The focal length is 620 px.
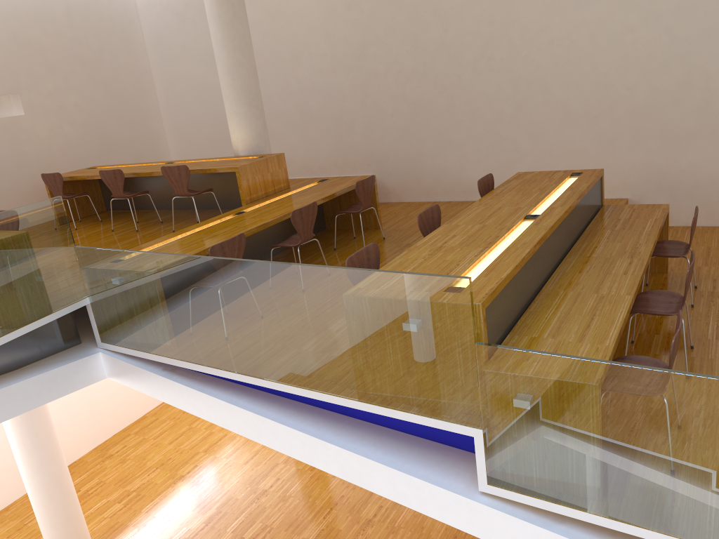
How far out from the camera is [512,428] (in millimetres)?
2884

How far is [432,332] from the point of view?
296cm

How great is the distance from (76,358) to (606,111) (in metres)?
5.62

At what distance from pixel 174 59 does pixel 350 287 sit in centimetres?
746

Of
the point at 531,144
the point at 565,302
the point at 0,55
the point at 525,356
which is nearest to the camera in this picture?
the point at 525,356

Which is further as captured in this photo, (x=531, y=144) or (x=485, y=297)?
(x=531, y=144)

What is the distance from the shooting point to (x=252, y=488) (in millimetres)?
7357

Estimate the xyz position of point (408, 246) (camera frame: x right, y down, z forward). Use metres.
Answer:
(0.48, -0.23, 6.14)

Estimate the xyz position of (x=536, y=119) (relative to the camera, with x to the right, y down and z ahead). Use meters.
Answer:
(1.99, -1.68, 6.98)

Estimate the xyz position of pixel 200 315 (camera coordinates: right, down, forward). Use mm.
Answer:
(-1012, 293, 3960)

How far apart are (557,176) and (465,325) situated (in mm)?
3037

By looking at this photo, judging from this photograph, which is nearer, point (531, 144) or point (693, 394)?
point (693, 394)

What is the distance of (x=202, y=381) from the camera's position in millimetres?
4280

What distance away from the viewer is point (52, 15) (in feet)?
26.9

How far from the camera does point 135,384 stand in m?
4.61

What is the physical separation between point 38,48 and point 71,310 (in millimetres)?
5160

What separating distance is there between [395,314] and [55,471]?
201 inches

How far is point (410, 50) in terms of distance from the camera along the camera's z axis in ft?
24.4

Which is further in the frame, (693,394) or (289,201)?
(289,201)

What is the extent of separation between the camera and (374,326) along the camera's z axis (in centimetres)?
316

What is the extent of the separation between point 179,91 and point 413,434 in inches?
298

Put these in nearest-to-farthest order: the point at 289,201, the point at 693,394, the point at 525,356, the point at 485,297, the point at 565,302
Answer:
the point at 693,394
the point at 525,356
the point at 485,297
the point at 565,302
the point at 289,201

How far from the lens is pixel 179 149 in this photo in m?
9.87
